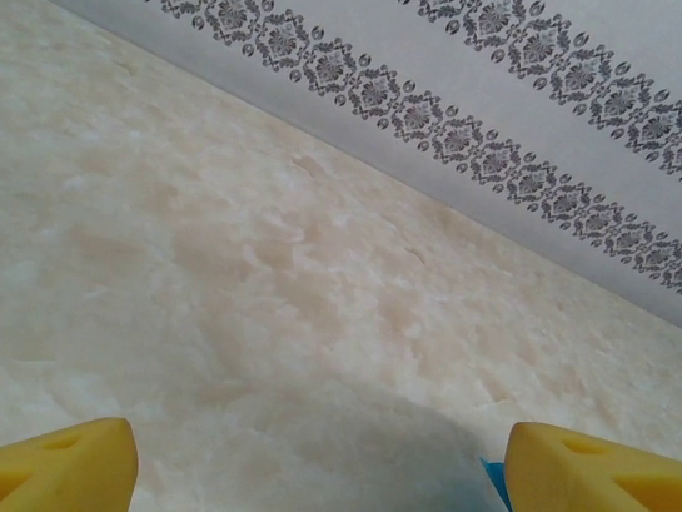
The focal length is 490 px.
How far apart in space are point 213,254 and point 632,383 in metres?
0.543

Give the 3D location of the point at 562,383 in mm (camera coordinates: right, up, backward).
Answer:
(246, -142, -554)

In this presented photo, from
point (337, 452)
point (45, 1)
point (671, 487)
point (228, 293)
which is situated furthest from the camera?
point (45, 1)

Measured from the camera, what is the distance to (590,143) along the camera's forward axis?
1.977 feet

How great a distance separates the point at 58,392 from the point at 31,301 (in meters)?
0.068

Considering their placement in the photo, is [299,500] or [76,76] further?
[76,76]

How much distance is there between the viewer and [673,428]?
613 mm

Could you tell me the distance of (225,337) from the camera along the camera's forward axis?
378 mm

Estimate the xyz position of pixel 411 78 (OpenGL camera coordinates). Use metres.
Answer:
(0.078, 0.200, -0.561)

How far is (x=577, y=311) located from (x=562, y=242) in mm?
103

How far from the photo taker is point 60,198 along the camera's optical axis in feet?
1.229

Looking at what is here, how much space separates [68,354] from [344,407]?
0.208 metres

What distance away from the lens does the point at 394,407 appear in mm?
419

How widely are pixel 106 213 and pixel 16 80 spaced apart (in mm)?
158

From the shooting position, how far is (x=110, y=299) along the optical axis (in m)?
0.348

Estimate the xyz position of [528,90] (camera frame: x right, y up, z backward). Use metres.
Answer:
(0.210, 0.185, -0.562)

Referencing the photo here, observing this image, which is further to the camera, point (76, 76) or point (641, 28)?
point (641, 28)

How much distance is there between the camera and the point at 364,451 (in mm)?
381

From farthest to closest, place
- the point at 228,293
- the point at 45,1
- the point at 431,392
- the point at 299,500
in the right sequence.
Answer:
the point at 45,1 → the point at 431,392 → the point at 228,293 → the point at 299,500

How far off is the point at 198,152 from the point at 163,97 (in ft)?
0.254

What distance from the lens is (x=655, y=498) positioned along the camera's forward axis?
7.4cm

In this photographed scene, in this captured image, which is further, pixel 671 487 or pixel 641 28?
pixel 641 28

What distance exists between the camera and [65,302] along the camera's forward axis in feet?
1.085
